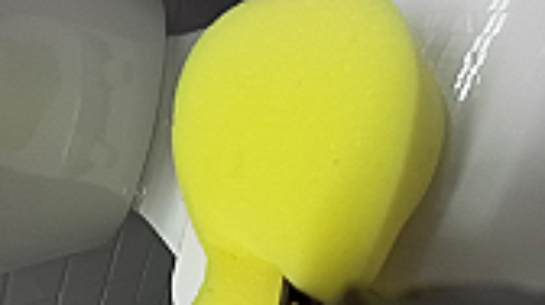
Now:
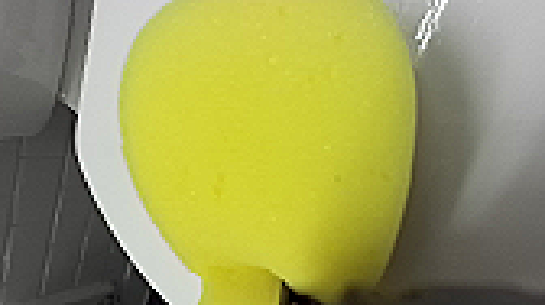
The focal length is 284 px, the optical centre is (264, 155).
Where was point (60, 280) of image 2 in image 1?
out of view
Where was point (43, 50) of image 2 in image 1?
[127, 160]
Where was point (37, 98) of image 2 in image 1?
[113, 212]
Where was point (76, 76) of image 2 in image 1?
[157, 185]
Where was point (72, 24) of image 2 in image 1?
[157, 128]
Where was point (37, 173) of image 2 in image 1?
[88, 269]
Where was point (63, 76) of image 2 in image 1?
[142, 184]
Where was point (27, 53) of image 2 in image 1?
[111, 166]
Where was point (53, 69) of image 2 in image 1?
[133, 179]
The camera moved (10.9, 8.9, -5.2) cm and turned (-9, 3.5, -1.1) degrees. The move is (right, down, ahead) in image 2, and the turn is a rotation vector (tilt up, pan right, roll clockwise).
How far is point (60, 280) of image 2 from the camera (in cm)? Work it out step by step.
Same point in image 1: out of view, so can't triangulate
Depth ~ 74.2 cm
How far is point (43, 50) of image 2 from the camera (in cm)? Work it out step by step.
Same point in image 1: (127, 160)
Lens distortion: small
Corrected for the turn = (127, 160) rotated by (9, -3.5, 1.1) degrees = (104, 112)
Shift in y = 112 - 50 = 62 px
Pixels from centre = 112 - 155 = -43 px
Depth = (focal length * move down - pixels from centre * move ahead) / shift = (284 * 8.9 - (-43) * (-5.2)) / 62 = (2527.6 - 223.6) / 62 = 2304 / 62 = 37.2 cm
